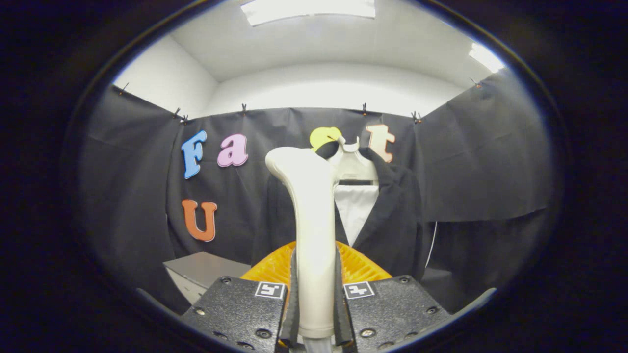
Query: Judge whether the spot located at (312, 230) lies more than 5 centimetres away from the camera. (yes/no)
Result: yes
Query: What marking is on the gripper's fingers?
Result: Black-and-white square tags
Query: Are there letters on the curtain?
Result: Yes, there are.
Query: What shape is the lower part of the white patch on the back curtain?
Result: A downward-pointing triangle
Query: Distance from the point at (226, 269) to the spot located at (312, 230)? (in centimeters) Number only.
Result: 71
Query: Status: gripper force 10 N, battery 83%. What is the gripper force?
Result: The gripper force is 10 N.
